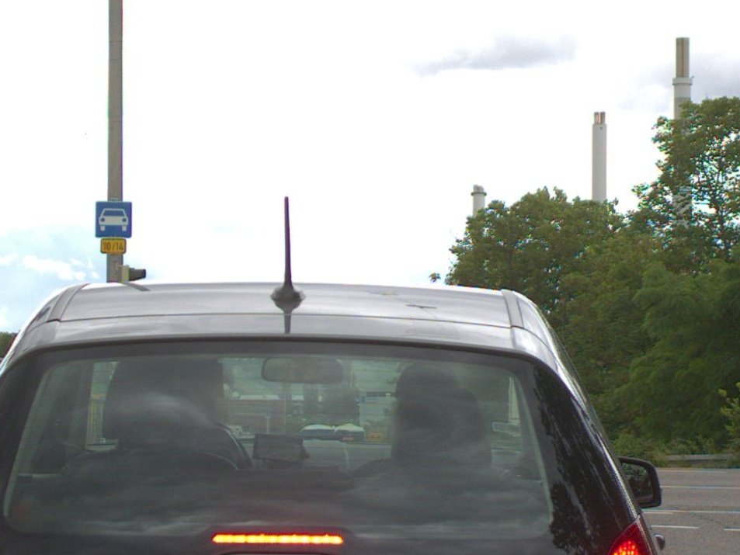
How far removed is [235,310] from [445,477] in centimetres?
72

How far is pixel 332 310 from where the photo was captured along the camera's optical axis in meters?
5.72

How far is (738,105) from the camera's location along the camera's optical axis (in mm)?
74350

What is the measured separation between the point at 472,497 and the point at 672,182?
233ft

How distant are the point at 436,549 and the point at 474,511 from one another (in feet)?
0.49

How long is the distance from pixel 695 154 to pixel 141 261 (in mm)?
30243

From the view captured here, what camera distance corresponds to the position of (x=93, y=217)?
43.6m

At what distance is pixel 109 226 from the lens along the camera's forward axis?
43.6 m

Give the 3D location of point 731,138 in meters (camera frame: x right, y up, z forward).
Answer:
(9.93, 3.79, 73.12)

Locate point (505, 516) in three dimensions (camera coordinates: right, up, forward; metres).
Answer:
(0.27, -0.46, 5.18)

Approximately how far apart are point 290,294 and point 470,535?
1.06 meters

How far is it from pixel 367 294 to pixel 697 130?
71059mm

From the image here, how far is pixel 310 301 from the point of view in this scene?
5843 millimetres

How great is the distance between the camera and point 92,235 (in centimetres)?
4363

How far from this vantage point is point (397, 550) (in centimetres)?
540

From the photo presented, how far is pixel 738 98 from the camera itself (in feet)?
248

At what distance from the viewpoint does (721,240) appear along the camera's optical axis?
239 feet

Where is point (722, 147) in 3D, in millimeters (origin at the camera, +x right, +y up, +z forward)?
(9619, 3531, 72496)
